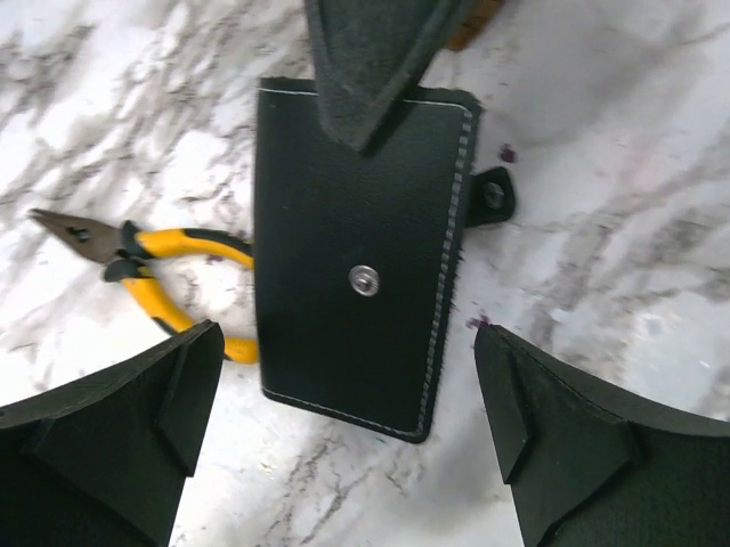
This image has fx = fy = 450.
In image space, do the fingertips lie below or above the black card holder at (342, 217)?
below
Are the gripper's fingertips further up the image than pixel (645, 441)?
yes
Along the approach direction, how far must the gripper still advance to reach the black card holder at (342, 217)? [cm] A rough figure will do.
1
